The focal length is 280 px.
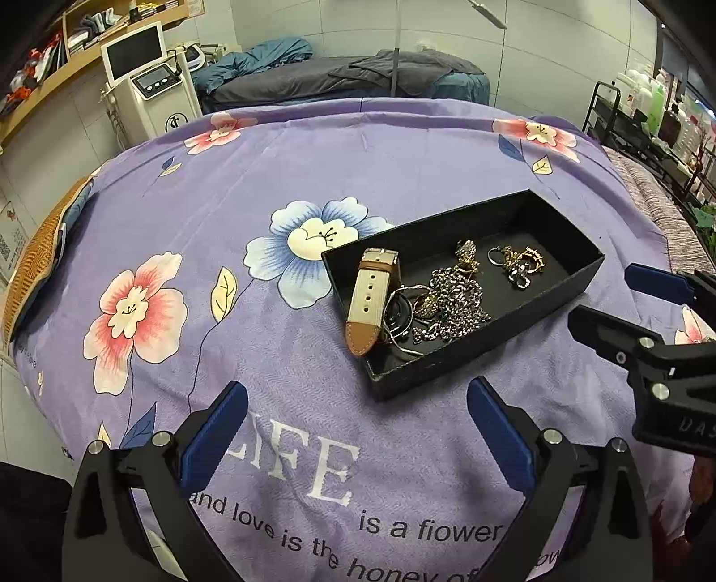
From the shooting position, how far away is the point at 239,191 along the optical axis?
30.8cm

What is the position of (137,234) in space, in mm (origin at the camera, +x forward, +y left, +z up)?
(281, 305, 95)

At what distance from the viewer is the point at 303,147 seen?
0.36 meters

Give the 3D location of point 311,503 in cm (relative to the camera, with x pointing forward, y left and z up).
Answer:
(12.2, 2.6, -11.2)

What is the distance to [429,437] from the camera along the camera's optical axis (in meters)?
0.14

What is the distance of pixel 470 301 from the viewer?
0.602 ft

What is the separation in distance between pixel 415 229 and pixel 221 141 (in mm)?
475

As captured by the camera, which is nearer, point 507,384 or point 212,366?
point 507,384

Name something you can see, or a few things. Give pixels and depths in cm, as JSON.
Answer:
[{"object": "shallow rectangular black cardboard tray", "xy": [577, 244], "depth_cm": 16.6}, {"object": "purple cotton sheet", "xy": [278, 188], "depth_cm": 30.2}]

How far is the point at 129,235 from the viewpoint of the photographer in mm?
282

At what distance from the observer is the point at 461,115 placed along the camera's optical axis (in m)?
0.38

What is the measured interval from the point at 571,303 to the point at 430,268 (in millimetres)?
122

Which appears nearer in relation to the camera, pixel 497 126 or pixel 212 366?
pixel 212 366

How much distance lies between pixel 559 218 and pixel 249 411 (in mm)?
275

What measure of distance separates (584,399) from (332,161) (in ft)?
1.21

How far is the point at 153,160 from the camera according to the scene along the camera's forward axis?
0.43 meters

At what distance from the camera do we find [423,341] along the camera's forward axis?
17.6cm

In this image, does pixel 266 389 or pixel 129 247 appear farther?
pixel 129 247
